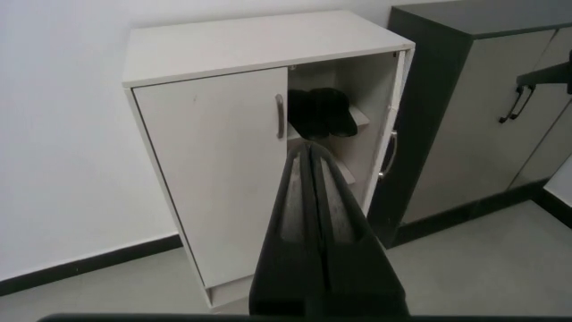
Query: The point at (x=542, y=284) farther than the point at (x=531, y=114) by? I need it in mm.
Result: 212 mm
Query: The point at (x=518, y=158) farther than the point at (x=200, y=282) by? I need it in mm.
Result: 241 mm
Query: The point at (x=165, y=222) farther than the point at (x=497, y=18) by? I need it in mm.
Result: 294 mm
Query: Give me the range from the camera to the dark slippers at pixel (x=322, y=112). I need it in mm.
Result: 771 mm
